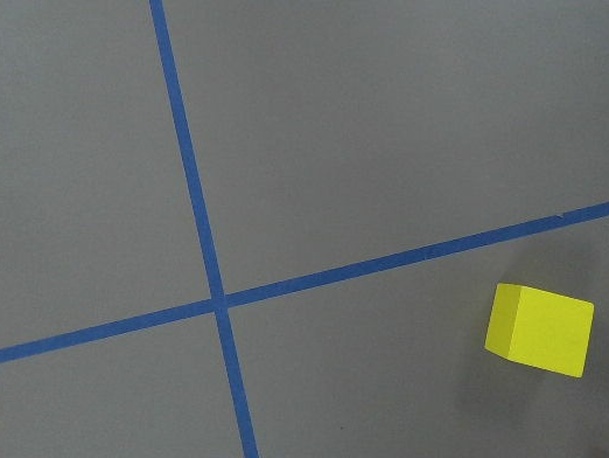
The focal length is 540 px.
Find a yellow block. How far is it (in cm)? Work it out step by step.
Pixel: (540, 328)
Opposite edges: (531, 364), (548, 292)
Apparent span = √((548 − 531)² + (364 − 292)²) = 74 px
Real span ≈ 4.9 cm
Distance from the camera = focal length × real span ÷ apparent span = 540 × 4.9 ÷ 74 = 35.8 cm
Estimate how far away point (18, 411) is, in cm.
40.3
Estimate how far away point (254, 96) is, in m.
0.43
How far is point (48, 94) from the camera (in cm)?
43.4
